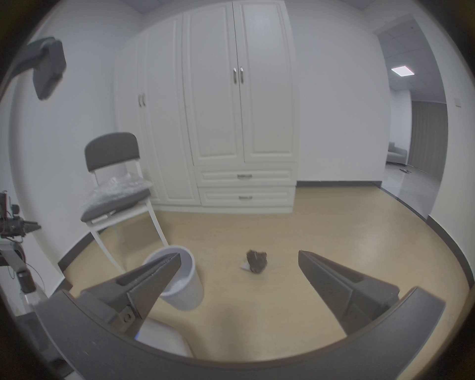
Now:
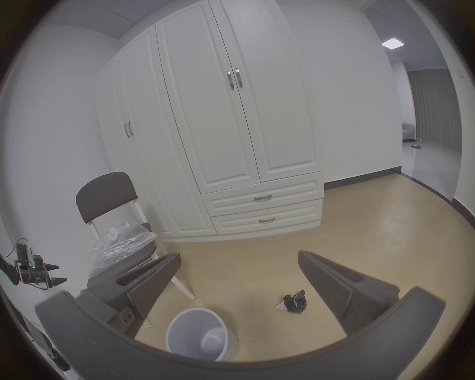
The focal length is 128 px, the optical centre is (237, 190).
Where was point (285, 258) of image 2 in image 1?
[255, 231]
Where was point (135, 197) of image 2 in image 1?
[137, 157]
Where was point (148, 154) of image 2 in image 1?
[155, 125]
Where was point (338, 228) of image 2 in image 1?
[307, 216]
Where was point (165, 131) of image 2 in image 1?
[174, 107]
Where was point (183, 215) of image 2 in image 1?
[174, 183]
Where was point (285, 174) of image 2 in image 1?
[266, 159]
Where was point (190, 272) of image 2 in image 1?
[171, 233]
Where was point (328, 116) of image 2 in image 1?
[317, 122]
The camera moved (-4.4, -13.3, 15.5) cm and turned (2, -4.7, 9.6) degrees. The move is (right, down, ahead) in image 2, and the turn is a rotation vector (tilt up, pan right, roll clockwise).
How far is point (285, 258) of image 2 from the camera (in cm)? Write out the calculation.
In image 1: (255, 231)
Lens distortion: too large to triangulate
Estimated depth ≈ 71.9 cm
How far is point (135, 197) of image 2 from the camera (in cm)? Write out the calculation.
In image 1: (137, 157)
Lens distortion: too large to triangulate
Estimated depth ≈ 65.4 cm
